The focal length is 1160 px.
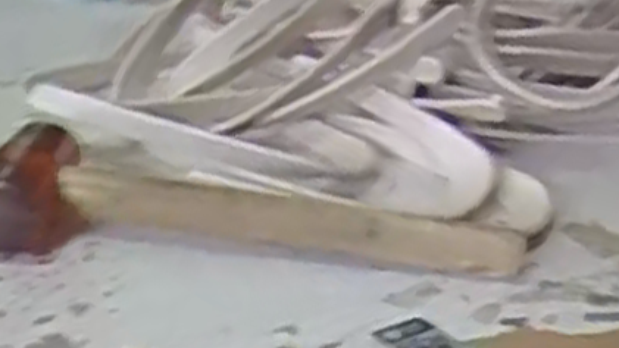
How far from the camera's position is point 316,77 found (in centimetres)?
87.5

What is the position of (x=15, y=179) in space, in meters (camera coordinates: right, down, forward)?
(-0.152, 0.003, 0.589)

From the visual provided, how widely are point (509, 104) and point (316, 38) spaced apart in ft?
0.716

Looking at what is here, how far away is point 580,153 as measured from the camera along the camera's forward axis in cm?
80.6

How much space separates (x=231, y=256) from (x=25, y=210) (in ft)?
0.373

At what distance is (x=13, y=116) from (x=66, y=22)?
39.6cm

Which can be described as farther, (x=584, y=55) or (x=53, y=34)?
(x=53, y=34)

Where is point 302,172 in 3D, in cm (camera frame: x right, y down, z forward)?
(-0.5, -0.1, 70.4)

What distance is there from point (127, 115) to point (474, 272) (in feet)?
0.776

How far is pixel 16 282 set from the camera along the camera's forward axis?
0.586m

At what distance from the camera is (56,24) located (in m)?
1.171

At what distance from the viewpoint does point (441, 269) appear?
625 millimetres

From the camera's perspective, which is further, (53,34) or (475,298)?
(53,34)

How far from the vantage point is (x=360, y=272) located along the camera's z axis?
0.623m

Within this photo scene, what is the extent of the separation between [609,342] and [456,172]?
0.679 ft

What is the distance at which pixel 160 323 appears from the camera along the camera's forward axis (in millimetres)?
557

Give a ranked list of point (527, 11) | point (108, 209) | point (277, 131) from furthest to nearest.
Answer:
point (527, 11)
point (277, 131)
point (108, 209)

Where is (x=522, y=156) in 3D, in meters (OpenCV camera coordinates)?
(0.146, -0.012, 0.807)

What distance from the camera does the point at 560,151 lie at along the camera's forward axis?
0.802 meters

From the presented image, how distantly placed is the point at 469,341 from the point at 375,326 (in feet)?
0.152

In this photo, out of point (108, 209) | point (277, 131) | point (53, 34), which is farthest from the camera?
point (53, 34)

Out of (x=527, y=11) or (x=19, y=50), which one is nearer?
(x=527, y=11)

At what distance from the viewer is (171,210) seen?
0.625 metres
